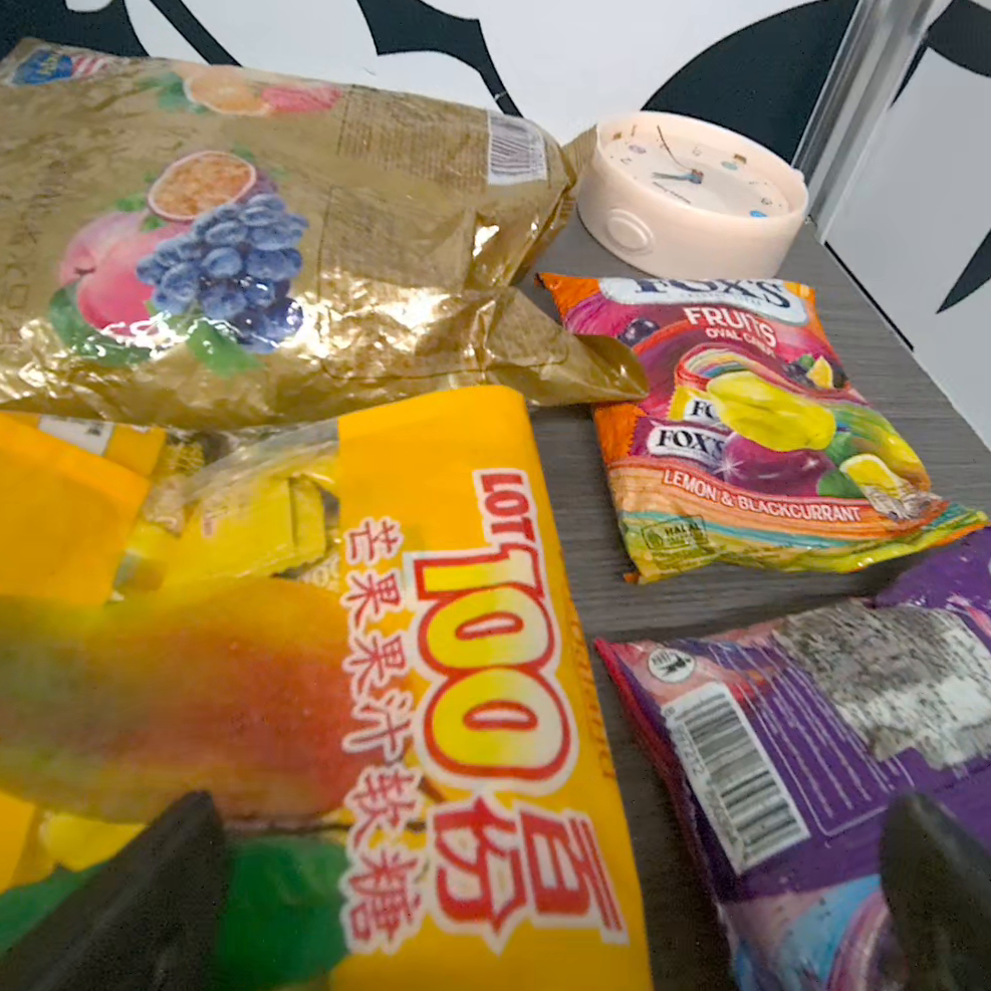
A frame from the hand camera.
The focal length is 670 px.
* **jaw tips to the gold packet seen at (177, 245) forward along the tool axis:** 12.7 centimeters
* **jaw tips to the round cream clock seen at (688, 196) forward along the tool axis:** 30.9 centimeters
* **the round cream clock seen at (688, 196) lateral position vs fingertips:** 6.1 centimeters to the right
* **the round cream clock seen at (688, 196) up/down offset (gripper frame):** 3.4 centimeters up
